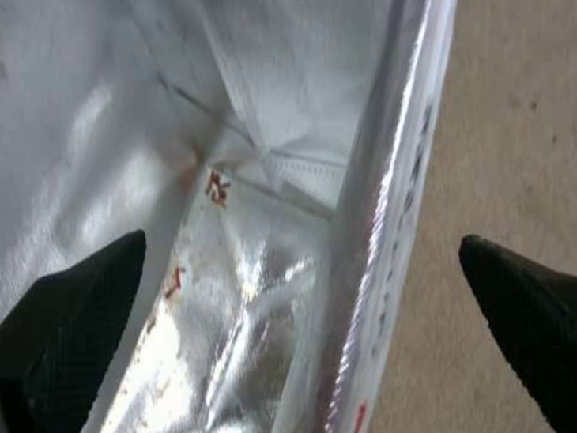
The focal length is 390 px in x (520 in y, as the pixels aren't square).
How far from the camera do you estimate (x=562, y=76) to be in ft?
1.34

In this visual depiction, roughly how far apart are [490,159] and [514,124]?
4.0 centimetres

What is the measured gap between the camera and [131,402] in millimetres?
347

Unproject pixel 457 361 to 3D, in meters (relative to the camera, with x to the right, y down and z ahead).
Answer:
(0.144, 0.093, 0.335)

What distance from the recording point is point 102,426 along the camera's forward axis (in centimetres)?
34.1

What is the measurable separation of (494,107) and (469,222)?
10.3 cm

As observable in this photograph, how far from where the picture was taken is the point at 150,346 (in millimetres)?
360

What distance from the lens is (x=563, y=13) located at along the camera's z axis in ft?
1.42

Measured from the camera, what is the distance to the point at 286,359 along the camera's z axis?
349 mm

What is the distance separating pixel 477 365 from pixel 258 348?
19.0 cm

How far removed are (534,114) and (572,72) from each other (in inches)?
2.20

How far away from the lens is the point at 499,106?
0.41 m

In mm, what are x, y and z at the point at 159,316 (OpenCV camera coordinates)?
(-126, 73, 368)

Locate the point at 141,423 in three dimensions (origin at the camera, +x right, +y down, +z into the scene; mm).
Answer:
(-134, 142, 342)

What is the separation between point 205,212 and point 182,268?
0.160 feet

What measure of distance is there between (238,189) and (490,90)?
0.894ft

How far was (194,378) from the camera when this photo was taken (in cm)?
35.0

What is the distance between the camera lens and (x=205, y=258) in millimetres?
383
